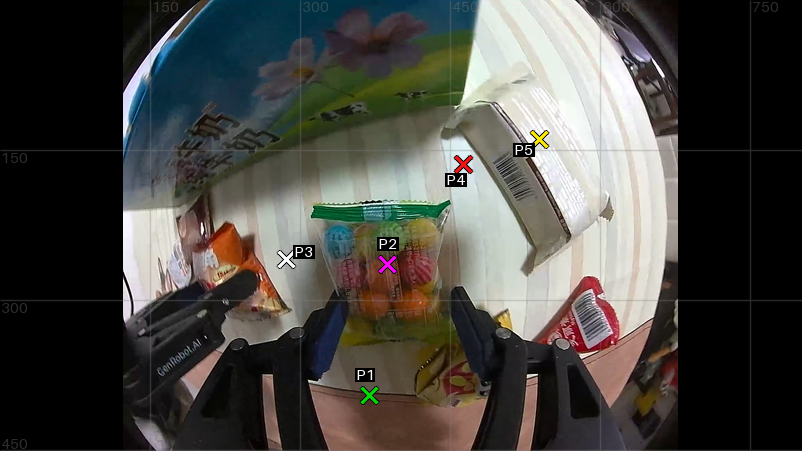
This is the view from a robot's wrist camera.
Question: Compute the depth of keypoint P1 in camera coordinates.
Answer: 14.3 cm

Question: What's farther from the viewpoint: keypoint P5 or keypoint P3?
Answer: Keypoint P3

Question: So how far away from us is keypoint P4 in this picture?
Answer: 11.3 cm

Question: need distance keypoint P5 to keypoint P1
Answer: 21.6 cm

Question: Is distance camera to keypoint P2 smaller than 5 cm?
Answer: No

